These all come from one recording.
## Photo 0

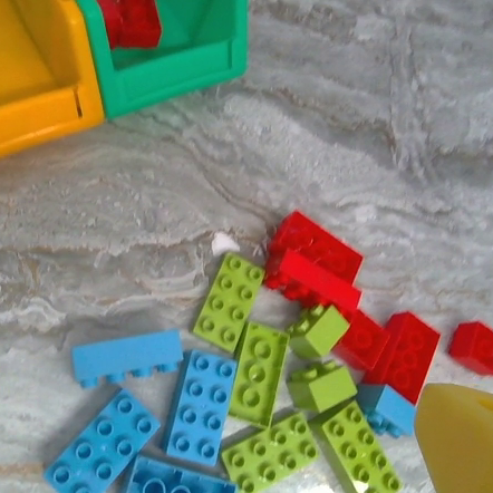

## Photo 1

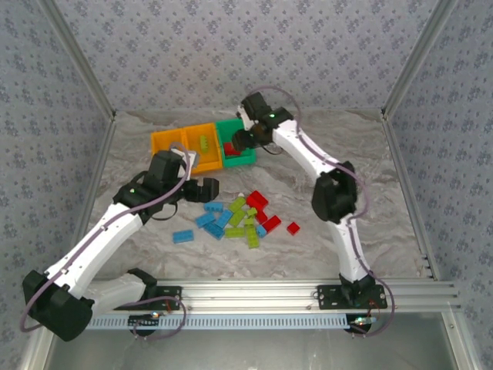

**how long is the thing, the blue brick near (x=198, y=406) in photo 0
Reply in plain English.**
The actual length of the blue brick near (x=198, y=406) in photo 0 is close to 6.3 centimeters.

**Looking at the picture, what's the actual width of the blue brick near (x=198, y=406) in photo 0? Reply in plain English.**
A grasp on the blue brick near (x=198, y=406) in photo 0 requires a jaw opening of about 3.4 centimeters.

